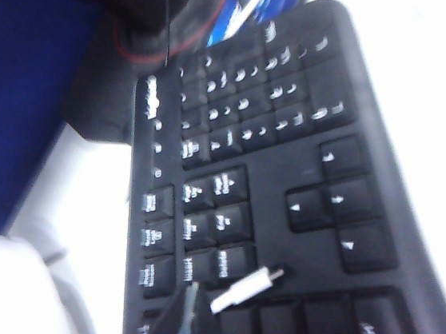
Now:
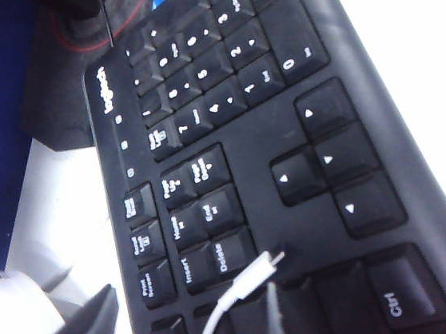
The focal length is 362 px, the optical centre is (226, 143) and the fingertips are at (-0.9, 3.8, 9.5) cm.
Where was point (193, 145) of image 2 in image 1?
[220, 162]
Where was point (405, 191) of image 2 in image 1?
[399, 241]
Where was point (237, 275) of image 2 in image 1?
[235, 282]
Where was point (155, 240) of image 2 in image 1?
[167, 237]
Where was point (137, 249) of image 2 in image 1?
[148, 241]
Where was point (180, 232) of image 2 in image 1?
[191, 234]
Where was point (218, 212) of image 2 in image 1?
[230, 224]
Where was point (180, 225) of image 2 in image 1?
[193, 228]
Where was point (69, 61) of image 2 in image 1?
[122, 66]
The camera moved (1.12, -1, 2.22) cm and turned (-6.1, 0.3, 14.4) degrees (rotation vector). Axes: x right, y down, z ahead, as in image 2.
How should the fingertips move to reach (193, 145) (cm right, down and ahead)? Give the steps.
In image 1: (220, 162)
Lens distortion: small
Corrected for the turn = (220, 162) rotated by (6.1, -0.3, -14.4) degrees = (218, 125)
Parallax in x = 218 − 193 = 25 px
Pixels from centre = 218 − 226 = -8 px
Depth = (focal length × move right − pixels from centre × move ahead) ÷ parallax = (362 × 1.12 − (-8) × 2.22) ÷ 25 = (405.44 − (-17.76)) ÷ 25 = 423.2 ÷ 25 = 16.9 cm
Right of the camera = (x − centre x) × depth ÷ focal length = (193 − 226) × 16.9 ÷ 362 = -1.5 cm
Down from the camera = (y − centre y) × depth ÷ focal length = (145 − 143) × 16.9 ÷ 362 = 0.1 cm
From the fingertips = (right, down, depth) − fingertips = (-1.5, 0.1, 16.9) − (-0.9, 3.8, 9.5) = (-0.6, -3.7, 7.4) cm
Is that point where the fingertips would close? no
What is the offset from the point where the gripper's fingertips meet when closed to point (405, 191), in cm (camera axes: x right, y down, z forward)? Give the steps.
In image 1: (399, 241)
Lens distortion: small
Corrected for the turn = (399, 241) rotated by (6.1, -0.3, -14.4) degrees = (408, 156)
Parallax in y = 156 − 191 = -35 px
Pixels from centre = 156 − 143 = 13 px
Depth = (focal length × move down − pixels from centre × move ahead) ÷ parallax = (362 × (-1) − 13 × 2.22) ÷ (-35) = (-362 − 28.86) ÷ (-35) = -390.86 ÷ (-35) = 11.2 cm
Right of the camera = (x − centre x) × depth ÷ focal length = (405 − 226) × 11.2 ÷ 362 = 5.5 cm
Down from the camera = (y − centre y) × depth ÷ focal length = (191 − 143) × 11.2 ÷ 362 = 1.5 cm
From the fingertips = (right, down, depth) − fingertips = (5.5, 1.5, 11.2) − (-0.9, 3.8, 9.5) = (6.4, -2.3, 1.7) cm
Is that point where the fingertips would close? no
